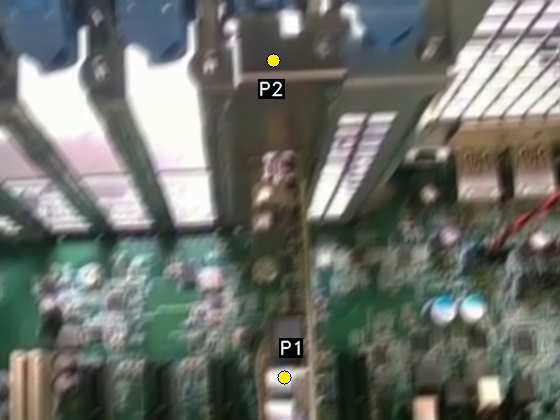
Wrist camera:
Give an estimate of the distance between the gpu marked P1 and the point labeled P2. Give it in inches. Around 2.9 inches.
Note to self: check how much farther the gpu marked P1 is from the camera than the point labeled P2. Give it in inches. Around 1.3 inches.
